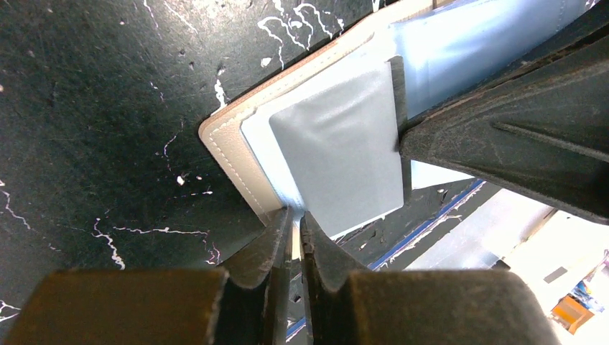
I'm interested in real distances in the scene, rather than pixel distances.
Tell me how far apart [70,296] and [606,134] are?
15.2 cm

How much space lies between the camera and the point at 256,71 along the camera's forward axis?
10.2 cm

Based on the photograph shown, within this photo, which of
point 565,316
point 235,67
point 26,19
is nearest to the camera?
point 26,19

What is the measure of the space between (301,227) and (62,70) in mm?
96

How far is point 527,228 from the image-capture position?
63.4cm

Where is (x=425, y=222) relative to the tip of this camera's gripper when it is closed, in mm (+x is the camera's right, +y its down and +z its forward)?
(115, 24, 127)

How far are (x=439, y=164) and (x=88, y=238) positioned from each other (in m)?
0.136

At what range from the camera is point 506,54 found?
0.439 feet

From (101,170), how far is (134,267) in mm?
47

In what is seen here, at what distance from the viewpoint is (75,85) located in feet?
0.251

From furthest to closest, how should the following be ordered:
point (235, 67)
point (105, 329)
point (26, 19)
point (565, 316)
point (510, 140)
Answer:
point (565, 316), point (510, 140), point (235, 67), point (26, 19), point (105, 329)

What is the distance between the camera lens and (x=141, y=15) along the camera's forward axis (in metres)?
0.076

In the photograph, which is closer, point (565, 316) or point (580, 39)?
point (580, 39)

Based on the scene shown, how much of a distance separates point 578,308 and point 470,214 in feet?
8.077

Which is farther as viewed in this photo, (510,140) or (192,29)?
(510,140)

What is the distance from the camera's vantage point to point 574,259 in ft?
1.970

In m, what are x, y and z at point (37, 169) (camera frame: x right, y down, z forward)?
(-0.070, -0.002, 0.083)

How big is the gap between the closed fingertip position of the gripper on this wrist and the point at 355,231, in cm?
7.8

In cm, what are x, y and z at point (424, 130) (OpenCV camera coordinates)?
(5.2, -1.9, 12.8)

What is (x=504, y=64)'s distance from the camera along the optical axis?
0.138m

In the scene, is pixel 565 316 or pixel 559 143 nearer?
pixel 559 143

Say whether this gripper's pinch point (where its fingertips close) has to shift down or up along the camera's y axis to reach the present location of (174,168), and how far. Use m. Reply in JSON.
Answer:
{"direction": "up", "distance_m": 0.020}

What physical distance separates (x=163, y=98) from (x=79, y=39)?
0.078 ft

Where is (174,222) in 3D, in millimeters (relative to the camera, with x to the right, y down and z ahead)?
(-48, 18, 119)

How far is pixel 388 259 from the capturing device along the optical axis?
275mm

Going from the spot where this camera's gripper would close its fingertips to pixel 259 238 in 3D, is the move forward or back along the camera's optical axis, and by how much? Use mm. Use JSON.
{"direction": "back", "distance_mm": 47}

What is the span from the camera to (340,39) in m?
0.110
